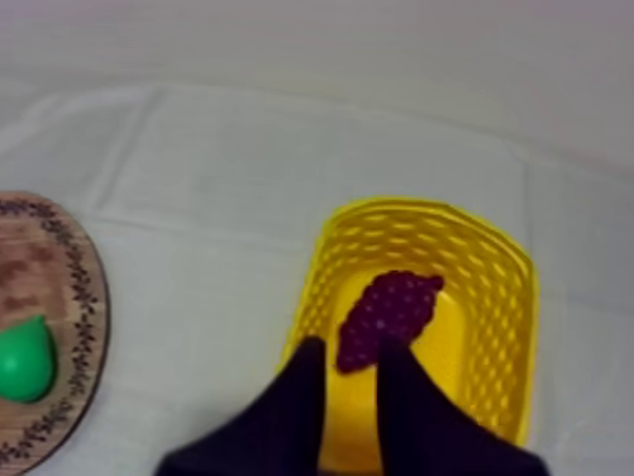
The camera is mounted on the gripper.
Find the depth of the round wooden board @ <9, 279>.

approx. 0.429 metres

I want to know how far the yellow basket @ <503, 317> is from the camera.

approx. 0.384 metres

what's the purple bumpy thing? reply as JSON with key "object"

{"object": "bunch of grapes"}

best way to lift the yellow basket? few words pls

Grip the rim, keep it level.

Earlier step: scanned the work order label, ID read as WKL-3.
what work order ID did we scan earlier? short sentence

The work order ID was WKL-3.

Depth-wise, how much farther is point <490, 132> than point <200, 399>?

approx. 0.144 metres

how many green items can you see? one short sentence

There is one green item.

